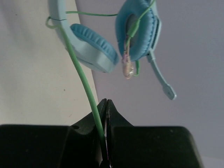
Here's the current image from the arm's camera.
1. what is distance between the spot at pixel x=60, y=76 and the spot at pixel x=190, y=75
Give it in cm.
52.4
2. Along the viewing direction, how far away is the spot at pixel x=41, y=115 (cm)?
44.9
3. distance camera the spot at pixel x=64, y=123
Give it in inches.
21.4
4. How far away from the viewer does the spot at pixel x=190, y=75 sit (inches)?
22.0
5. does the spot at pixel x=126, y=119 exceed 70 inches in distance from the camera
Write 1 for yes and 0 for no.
0
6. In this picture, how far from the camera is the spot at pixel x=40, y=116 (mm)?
446
